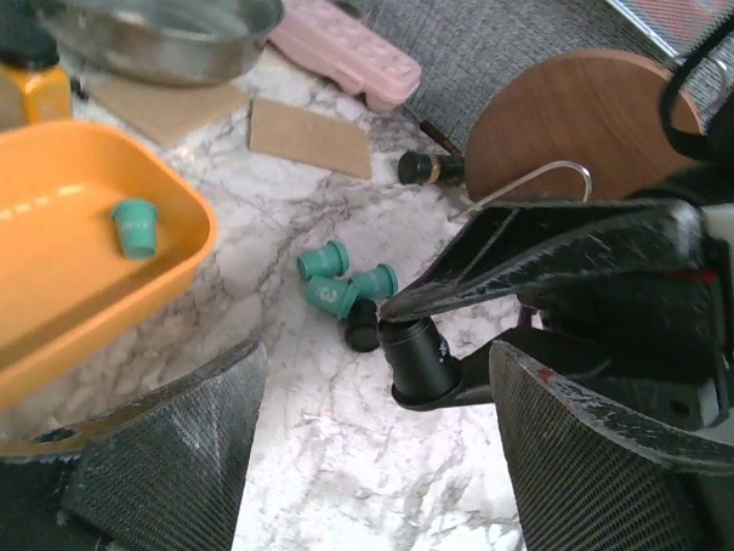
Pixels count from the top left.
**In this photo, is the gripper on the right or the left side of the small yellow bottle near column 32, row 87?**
right

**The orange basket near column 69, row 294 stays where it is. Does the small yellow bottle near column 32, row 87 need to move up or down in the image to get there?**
down

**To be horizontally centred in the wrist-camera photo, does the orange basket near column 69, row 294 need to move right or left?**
right

